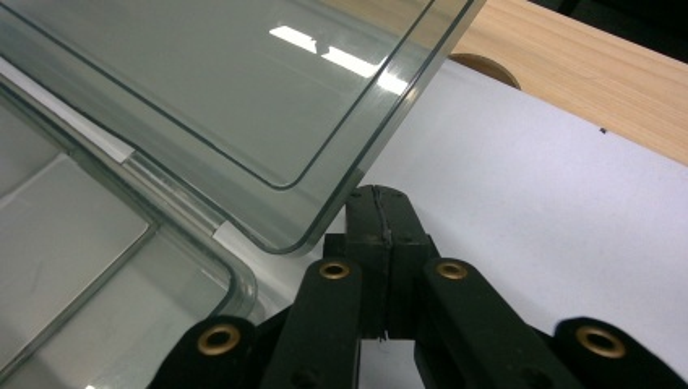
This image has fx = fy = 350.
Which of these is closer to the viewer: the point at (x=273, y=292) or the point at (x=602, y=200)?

the point at (x=273, y=292)

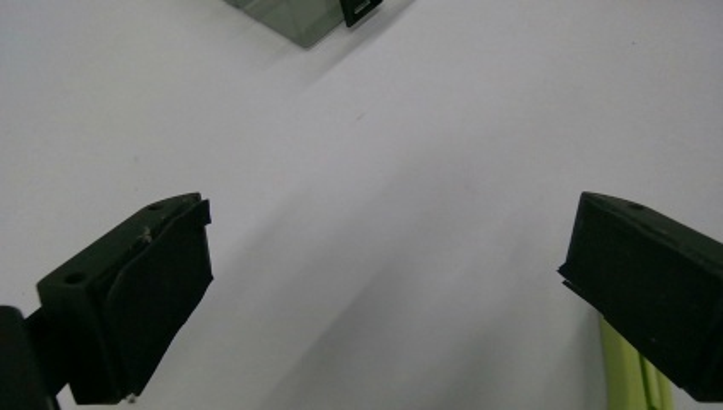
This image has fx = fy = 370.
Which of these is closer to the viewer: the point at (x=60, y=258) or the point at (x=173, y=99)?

the point at (x=60, y=258)

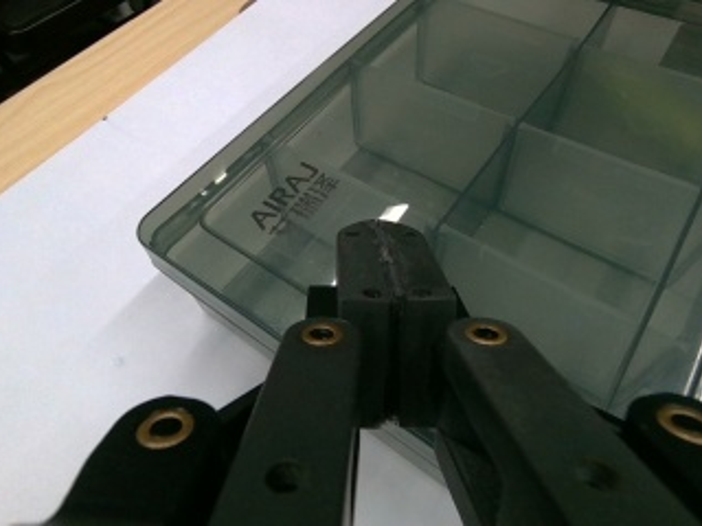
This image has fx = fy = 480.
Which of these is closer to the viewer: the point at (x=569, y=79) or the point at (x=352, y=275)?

the point at (x=352, y=275)

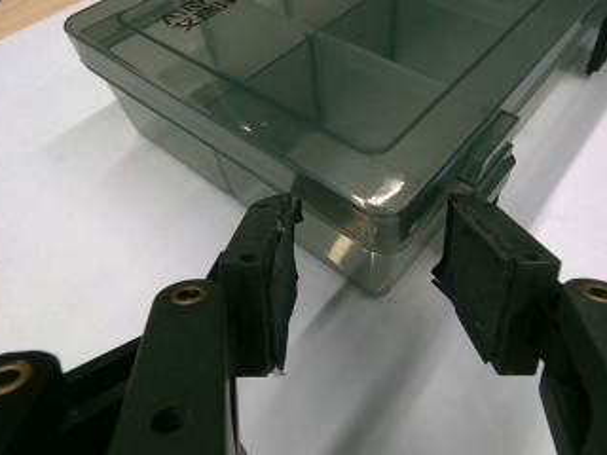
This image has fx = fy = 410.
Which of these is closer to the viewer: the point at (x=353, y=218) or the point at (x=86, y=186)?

the point at (x=353, y=218)

